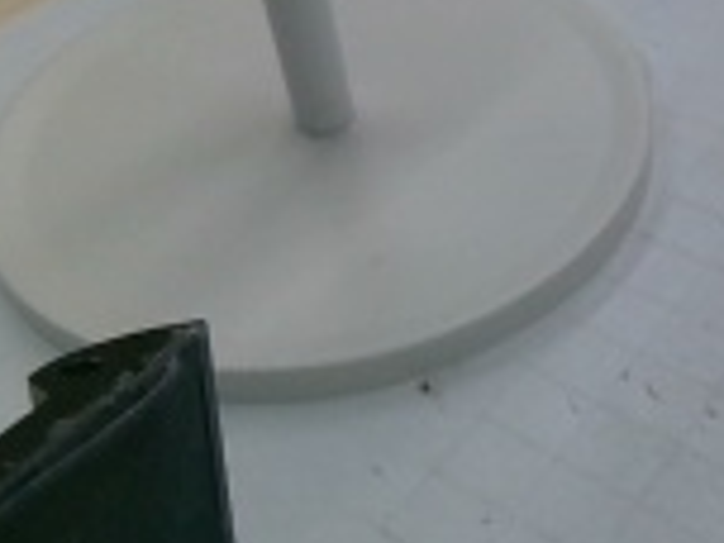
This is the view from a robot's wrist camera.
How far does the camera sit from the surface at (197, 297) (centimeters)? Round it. About 30 centimeters.
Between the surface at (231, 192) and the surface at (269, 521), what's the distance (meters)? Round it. About 0.11 meters, straight-line.
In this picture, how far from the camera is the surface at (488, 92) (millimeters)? The surface at (488, 92) sits about 341 millimeters away.
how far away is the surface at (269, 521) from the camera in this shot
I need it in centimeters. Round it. It's roughly 26 centimeters from the lens.
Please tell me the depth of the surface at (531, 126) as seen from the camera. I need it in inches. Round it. It's roughly 13 inches from the lens.
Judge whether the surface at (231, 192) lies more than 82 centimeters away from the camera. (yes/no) no
